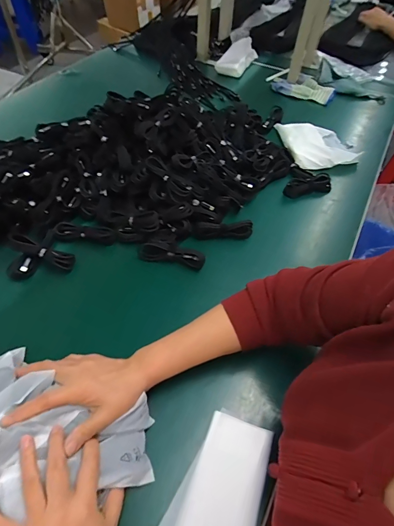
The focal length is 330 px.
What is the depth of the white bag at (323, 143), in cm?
83.9
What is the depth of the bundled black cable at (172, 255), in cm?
58.5
